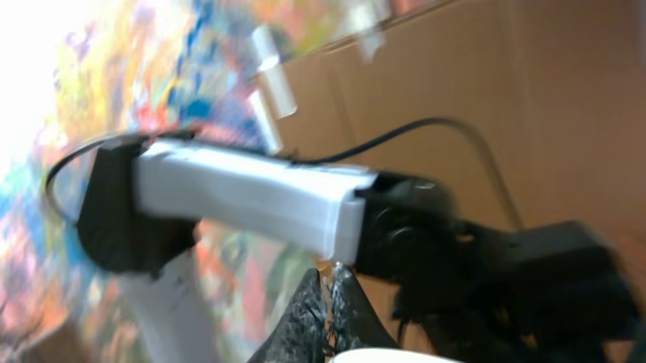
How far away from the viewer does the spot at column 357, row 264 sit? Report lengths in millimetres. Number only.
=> 203
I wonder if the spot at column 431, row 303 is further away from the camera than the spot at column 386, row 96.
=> No.
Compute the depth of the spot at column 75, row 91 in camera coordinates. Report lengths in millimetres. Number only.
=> 1036
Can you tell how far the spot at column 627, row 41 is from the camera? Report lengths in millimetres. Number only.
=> 607
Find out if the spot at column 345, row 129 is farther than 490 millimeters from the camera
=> Yes.
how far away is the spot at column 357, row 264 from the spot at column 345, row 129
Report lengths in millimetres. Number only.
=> 643
